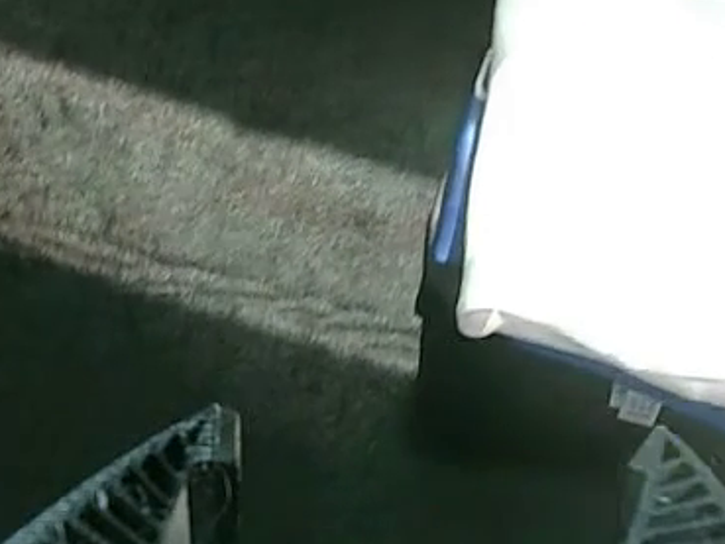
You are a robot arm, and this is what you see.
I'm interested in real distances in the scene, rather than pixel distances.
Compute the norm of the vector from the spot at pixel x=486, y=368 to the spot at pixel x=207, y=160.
13.7 centimeters.
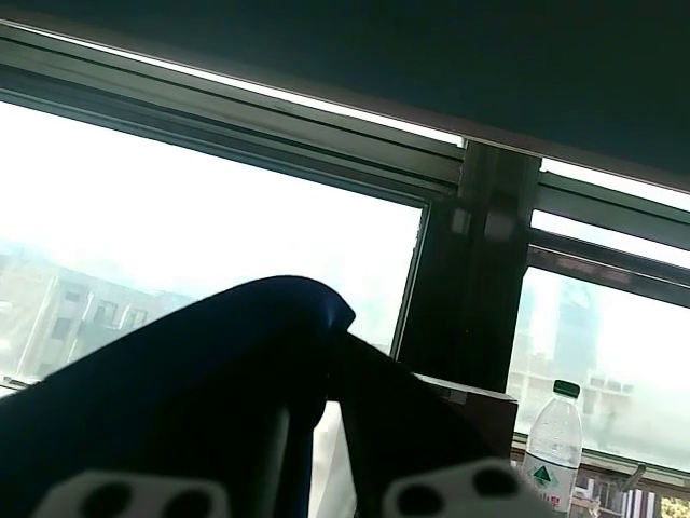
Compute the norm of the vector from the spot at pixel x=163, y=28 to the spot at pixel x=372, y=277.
52.5 centimeters.
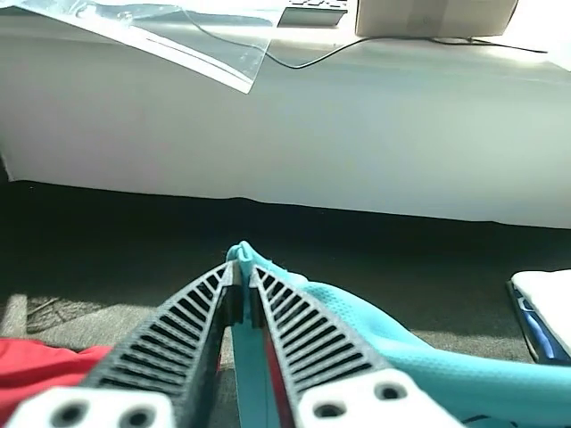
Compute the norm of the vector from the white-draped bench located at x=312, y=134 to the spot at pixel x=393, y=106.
11.3 centimeters.
